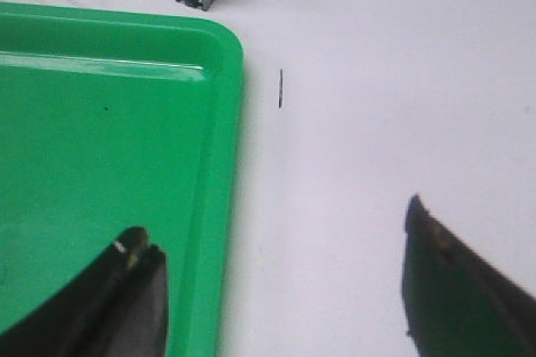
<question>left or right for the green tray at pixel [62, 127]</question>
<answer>left</answer>
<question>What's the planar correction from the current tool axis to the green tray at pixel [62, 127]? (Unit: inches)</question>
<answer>left: 6 in; down: 3 in</answer>
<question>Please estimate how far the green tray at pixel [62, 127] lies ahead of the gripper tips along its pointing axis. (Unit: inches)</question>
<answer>10 in</answer>
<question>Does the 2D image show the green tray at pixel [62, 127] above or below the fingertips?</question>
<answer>above</answer>
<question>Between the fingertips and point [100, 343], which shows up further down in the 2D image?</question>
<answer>point [100, 343]</answer>
